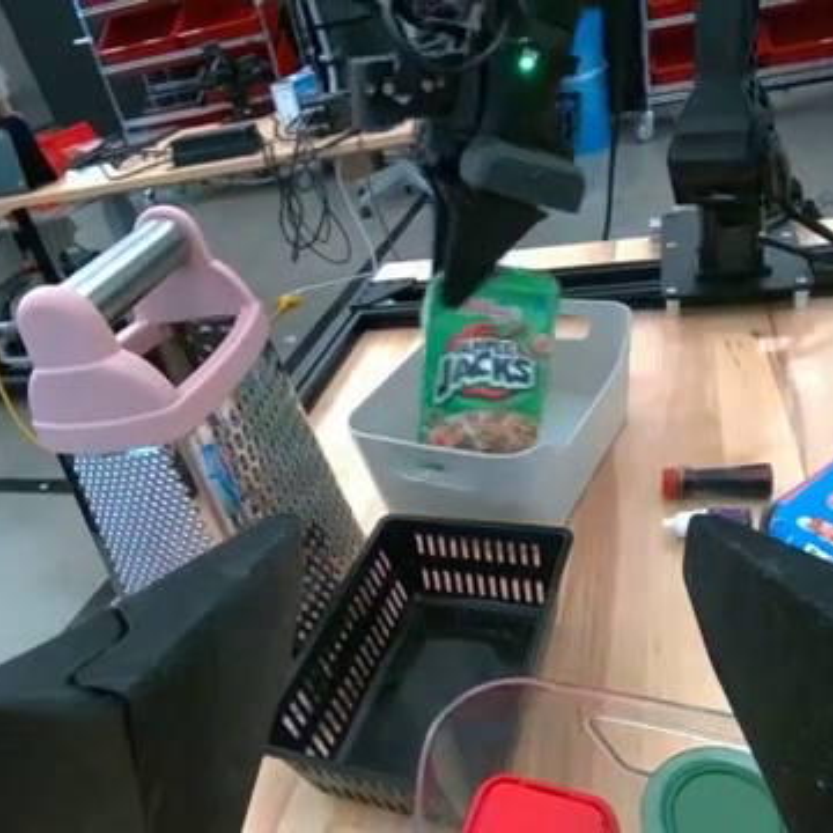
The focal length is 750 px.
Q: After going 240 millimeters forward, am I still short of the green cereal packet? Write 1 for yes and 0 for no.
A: 1
